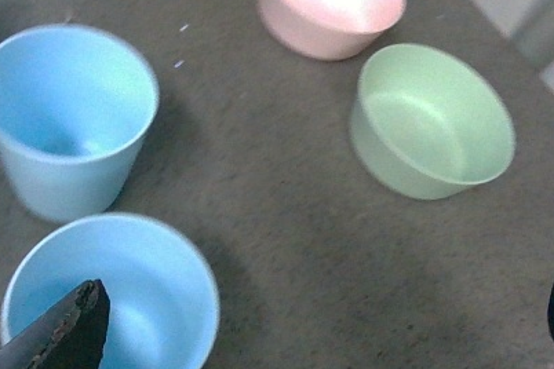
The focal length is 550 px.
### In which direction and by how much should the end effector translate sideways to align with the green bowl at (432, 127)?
118 millimeters to the right.

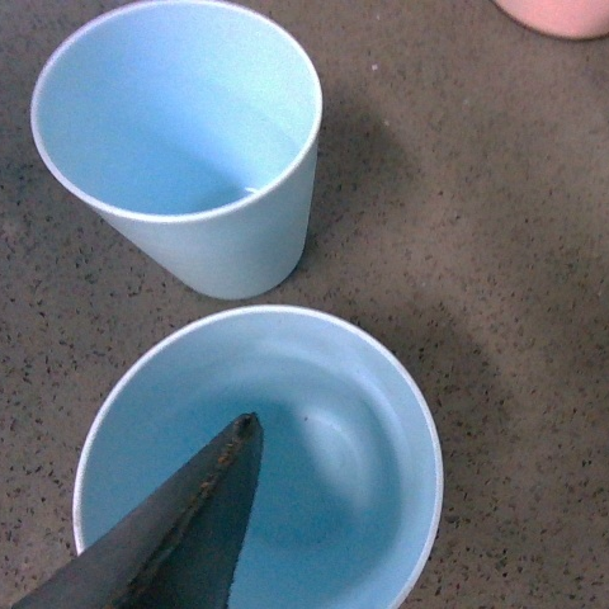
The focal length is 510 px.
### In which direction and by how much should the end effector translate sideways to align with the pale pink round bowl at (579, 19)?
94 millimeters to the right.

